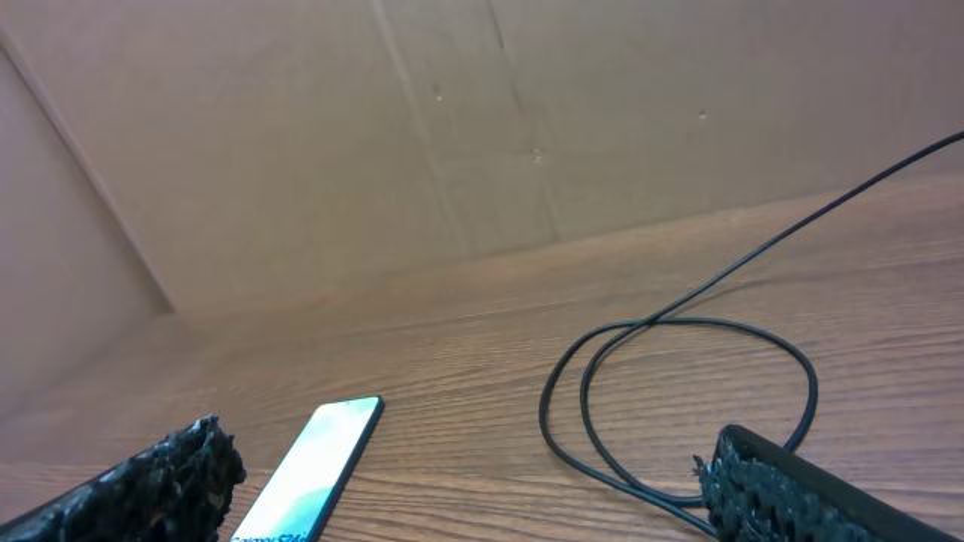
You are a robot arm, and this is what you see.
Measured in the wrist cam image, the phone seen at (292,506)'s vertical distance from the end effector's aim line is 10.1 inches down.
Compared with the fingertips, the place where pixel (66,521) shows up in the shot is lower.
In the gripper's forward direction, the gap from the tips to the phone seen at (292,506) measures 7.7 inches.
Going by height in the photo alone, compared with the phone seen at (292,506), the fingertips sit higher.
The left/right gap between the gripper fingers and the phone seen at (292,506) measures 5.7 inches to the left.
